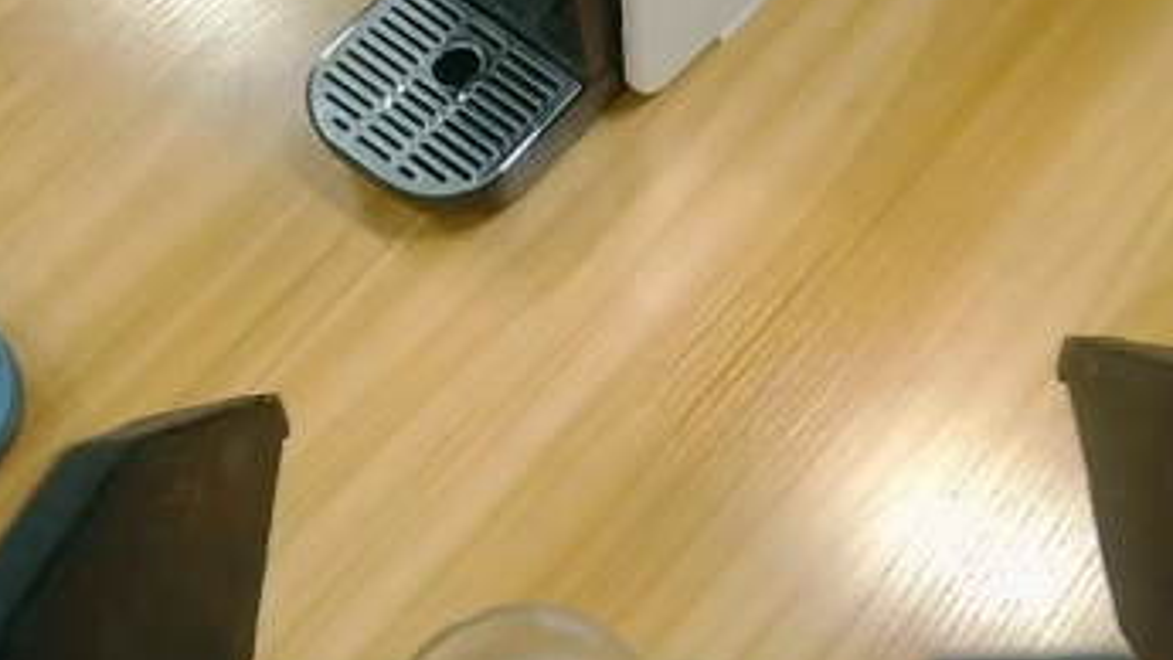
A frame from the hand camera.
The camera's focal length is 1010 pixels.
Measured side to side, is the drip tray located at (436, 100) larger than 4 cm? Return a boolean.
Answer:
True
